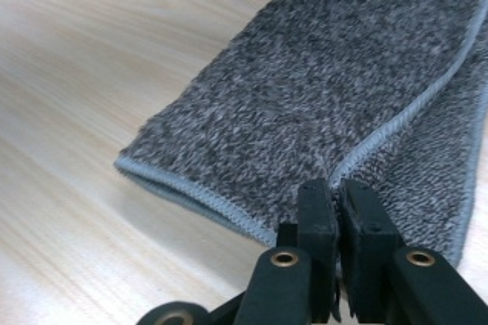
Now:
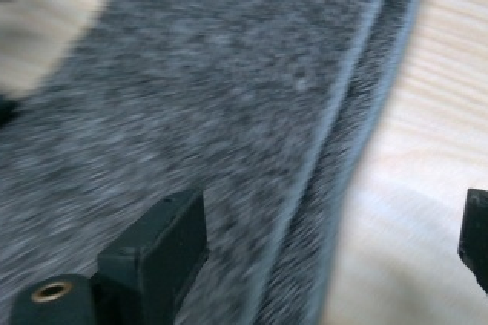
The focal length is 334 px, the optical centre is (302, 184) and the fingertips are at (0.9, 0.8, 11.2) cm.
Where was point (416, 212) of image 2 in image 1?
out of view
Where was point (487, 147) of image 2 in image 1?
out of view
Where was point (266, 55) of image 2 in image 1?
[407, 32]
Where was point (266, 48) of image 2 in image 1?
[406, 26]
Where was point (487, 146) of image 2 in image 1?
out of view
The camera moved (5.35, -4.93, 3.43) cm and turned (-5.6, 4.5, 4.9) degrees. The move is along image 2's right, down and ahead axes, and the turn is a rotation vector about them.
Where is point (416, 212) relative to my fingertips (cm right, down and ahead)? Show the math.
Same point in image 1: out of view, so can't triangulate
Estimated depth ≈ 13.1 cm
Right of the camera = (x - centre x) · depth / focal length = (416 - 302) · 13.1 / 334 = 4.5 cm
Down from the camera = (y - centre y) · depth / focal length = (212 - 184) · 13.1 / 334 = 1.1 cm
From the fingertips = (right, down, depth) - fingertips = (4.5, 1.1, 13.1) - (0.9, 0.8, 11.2) = (3.6, 0.3, 1.9) cm
Is that point where the fingertips would close? no
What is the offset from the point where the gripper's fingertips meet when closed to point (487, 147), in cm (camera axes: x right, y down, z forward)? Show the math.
Same point in image 1: out of view, so can't triangulate
Estimated depth ≈ 14.4 cm
Right of the camera = (x - centre x) · depth / focal length = (487 - 302) · 14.4 / 334 = 8.0 cm
Down from the camera = (y - centre y) · depth / focal length = (147 - 184) · 14.4 / 334 = -1.6 cm
From the fingertips = (right, down, depth) - fingertips = (8.0, -1.6, 14.4) - (0.9, 0.8, 11.2) = (7.1, -2.4, 3.2) cm
Is that point where the fingertips would close? no
